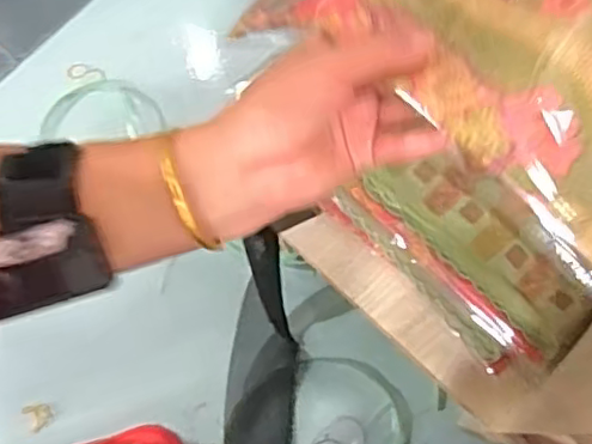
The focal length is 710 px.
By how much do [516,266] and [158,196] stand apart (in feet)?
1.15

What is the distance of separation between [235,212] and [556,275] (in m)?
0.34

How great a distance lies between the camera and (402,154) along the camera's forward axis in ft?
1.23

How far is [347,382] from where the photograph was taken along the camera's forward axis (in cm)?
95.7

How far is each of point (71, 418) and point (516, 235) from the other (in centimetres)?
67.7

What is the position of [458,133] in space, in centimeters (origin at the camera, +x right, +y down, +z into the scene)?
(8.2, -4.4, 34.7)

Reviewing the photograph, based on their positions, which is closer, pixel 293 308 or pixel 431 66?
pixel 431 66

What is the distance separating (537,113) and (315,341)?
66.9 cm

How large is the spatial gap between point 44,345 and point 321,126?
0.78m

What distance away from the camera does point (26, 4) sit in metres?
1.18

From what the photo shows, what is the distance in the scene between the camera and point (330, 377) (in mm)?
960

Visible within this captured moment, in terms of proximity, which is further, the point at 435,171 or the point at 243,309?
the point at 243,309

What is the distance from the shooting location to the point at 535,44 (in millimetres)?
350

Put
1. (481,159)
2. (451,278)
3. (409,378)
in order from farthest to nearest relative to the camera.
(409,378)
(451,278)
(481,159)

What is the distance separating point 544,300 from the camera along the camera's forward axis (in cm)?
58.8

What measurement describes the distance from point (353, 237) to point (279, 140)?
330 mm

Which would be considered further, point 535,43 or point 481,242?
point 481,242

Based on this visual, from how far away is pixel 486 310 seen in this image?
588mm

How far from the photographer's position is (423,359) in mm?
635

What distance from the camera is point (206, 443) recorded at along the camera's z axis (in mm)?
965

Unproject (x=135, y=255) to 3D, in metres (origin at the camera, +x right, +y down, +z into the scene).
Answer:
(-0.077, 0.016, 0.363)

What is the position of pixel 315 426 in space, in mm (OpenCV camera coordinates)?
(28, 266, 947)

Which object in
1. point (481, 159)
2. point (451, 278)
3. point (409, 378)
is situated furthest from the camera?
point (409, 378)
